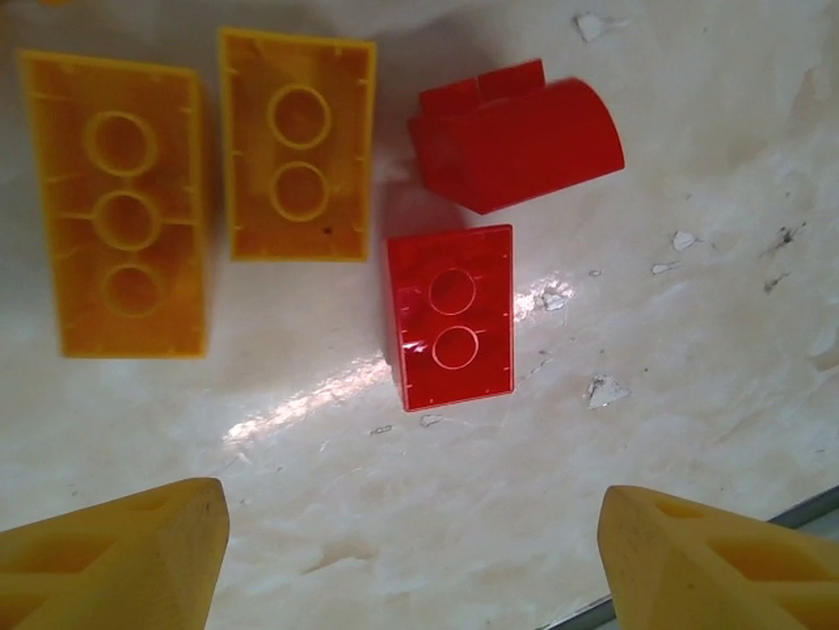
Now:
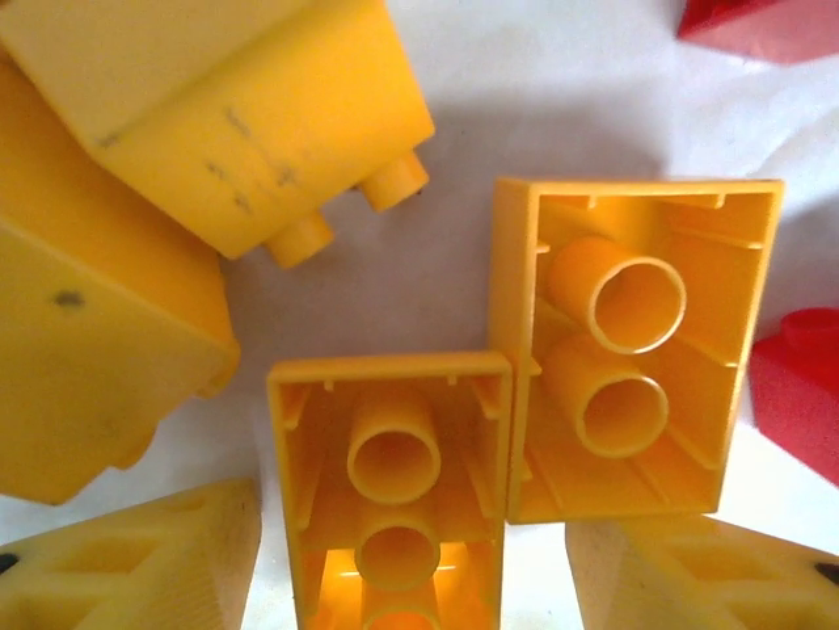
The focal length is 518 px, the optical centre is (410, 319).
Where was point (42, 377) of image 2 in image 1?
out of view
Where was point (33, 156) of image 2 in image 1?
out of view
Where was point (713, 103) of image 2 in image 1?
out of view
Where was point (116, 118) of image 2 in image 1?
out of view
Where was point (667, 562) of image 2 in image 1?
on the gripper
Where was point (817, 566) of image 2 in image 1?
on the gripper
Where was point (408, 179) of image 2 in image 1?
out of view
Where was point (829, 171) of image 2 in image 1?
out of view
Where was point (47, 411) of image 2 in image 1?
out of view
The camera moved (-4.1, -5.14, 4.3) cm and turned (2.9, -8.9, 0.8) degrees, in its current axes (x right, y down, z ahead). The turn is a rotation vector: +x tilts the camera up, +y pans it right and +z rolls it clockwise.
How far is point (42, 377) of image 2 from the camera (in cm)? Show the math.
In image 1: out of view, so can't triangulate
Depth by eye: about 5.2 cm
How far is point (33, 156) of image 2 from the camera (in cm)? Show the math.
In image 1: out of view, so can't triangulate
Depth by eye: about 4.8 cm
